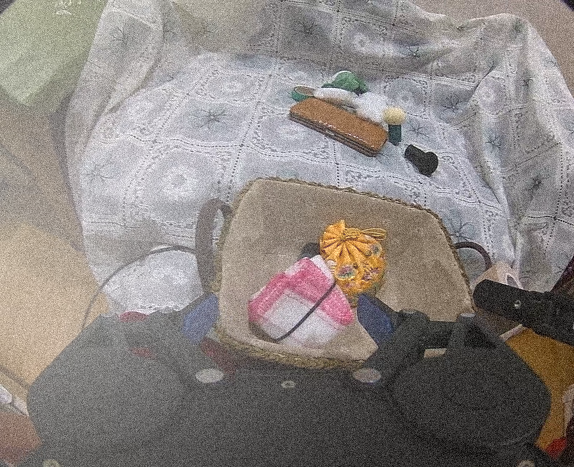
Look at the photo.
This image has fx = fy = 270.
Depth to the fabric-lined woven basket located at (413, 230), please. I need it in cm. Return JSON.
{"answer_cm": 29.9}
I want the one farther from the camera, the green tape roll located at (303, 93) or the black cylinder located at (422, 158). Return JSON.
{"answer": "green tape roll"}
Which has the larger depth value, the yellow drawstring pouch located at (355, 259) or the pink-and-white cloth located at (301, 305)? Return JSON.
{"answer": "yellow drawstring pouch"}
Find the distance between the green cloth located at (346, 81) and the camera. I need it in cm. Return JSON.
{"answer_cm": 42.7}
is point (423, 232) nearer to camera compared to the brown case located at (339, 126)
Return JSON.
{"answer": true}
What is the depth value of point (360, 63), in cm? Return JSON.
{"answer_cm": 48.7}
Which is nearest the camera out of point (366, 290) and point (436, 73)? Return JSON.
{"answer": "point (366, 290)"}
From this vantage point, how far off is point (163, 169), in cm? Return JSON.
{"answer_cm": 28.3}
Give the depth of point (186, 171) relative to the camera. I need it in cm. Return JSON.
{"answer_cm": 28.5}
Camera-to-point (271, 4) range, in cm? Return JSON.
{"answer_cm": 40.4}
